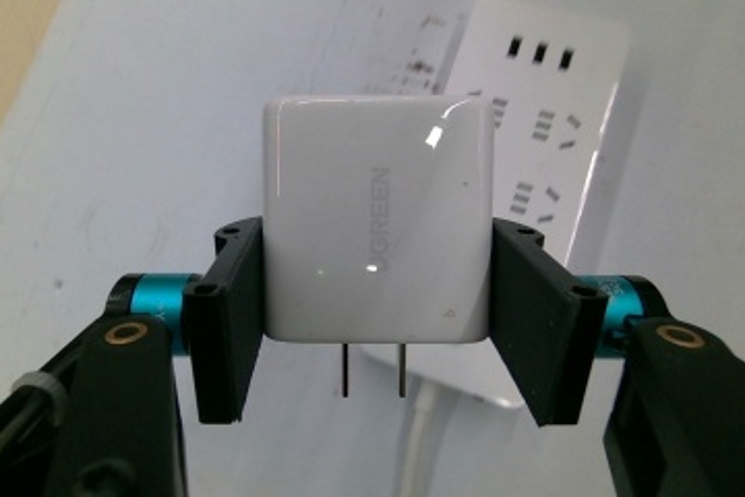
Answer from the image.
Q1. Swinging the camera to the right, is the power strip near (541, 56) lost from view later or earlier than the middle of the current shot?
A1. later

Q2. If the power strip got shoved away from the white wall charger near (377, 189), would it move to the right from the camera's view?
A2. yes

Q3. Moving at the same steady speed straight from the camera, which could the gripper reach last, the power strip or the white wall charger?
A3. the power strip

